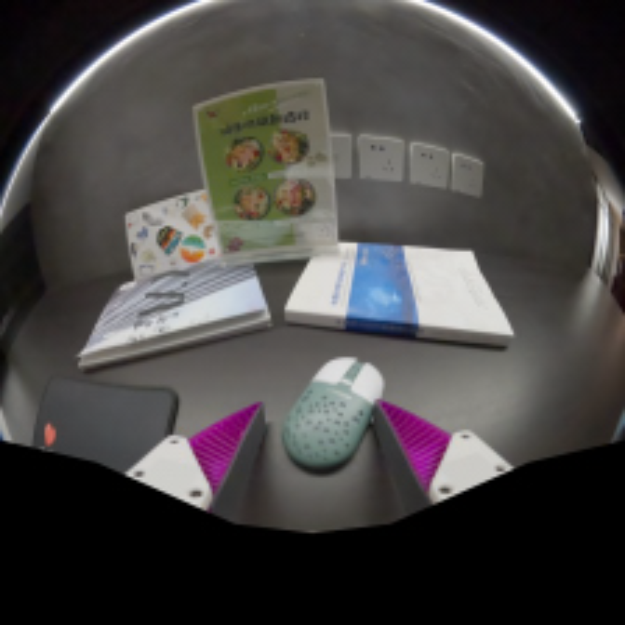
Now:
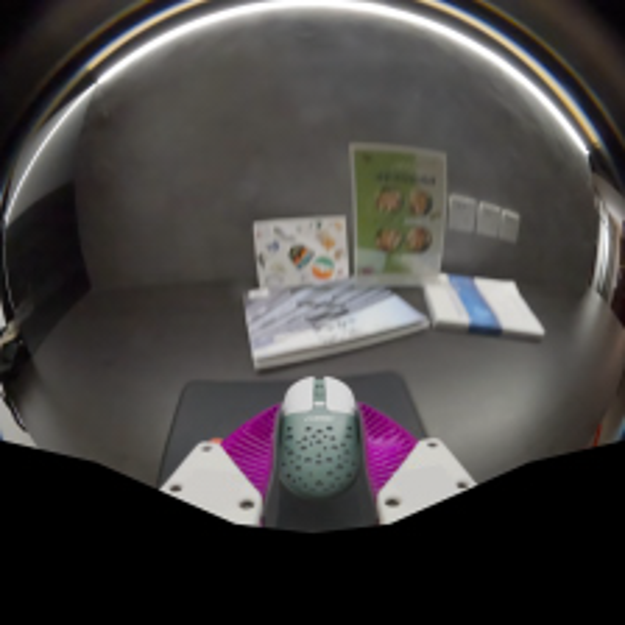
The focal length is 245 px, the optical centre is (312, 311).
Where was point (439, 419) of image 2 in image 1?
hidden
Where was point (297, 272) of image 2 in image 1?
[166, 257]
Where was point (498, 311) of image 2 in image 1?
[421, 296]
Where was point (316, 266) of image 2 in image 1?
[185, 248]
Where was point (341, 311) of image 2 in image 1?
[178, 300]
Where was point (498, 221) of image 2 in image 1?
[446, 167]
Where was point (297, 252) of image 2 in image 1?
[164, 236]
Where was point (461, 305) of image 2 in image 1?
[348, 287]
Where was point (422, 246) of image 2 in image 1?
[302, 206]
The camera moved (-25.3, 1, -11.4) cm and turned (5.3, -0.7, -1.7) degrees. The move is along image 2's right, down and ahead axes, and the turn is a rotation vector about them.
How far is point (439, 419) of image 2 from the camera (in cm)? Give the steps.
Same point in image 1: hidden, so can't triangulate
Estimated depth ≈ 24.9 cm
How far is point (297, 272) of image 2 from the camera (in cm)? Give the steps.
Same point in image 1: (166, 257)
Lens distortion: too large to triangulate
Estimated depth ≈ 54.8 cm
